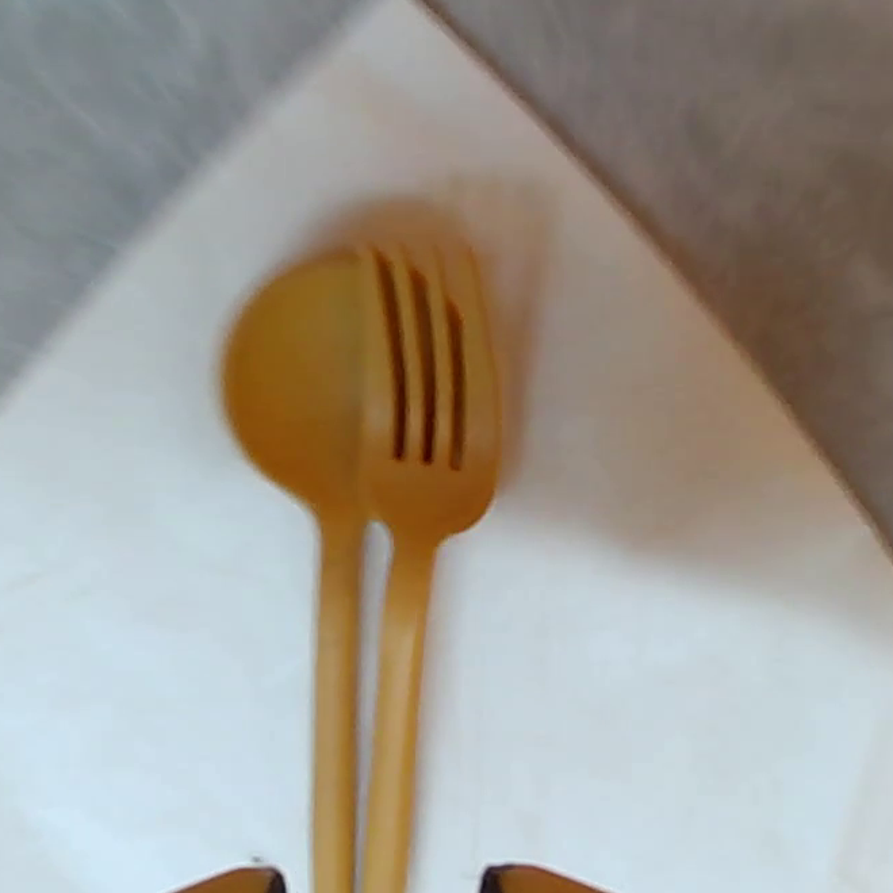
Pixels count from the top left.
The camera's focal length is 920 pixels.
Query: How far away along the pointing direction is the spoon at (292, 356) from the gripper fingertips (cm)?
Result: 7.2 centimetres ahead.
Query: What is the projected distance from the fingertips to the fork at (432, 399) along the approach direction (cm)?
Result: Estimated 6.6 centimetres.
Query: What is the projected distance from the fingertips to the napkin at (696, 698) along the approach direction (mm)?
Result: 52 millimetres forward.
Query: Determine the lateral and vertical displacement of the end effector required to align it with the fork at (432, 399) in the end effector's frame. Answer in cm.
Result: In the tool frame, pointing the fingers straight at the fork at (432, 399) calls for a shift of 0.8 centimetres to the right and 2.5 centimetres up.
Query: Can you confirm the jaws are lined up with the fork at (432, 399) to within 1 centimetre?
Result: No
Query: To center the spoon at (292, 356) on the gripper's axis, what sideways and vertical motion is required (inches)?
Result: To center the spoon at (292, 356) on the tool axis, the gripper moves 0.5 inches to the left and 1.2 inches up.
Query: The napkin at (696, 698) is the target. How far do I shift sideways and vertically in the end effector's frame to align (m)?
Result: The gripper should go 0.057 metres to the right and 0.026 metres down.
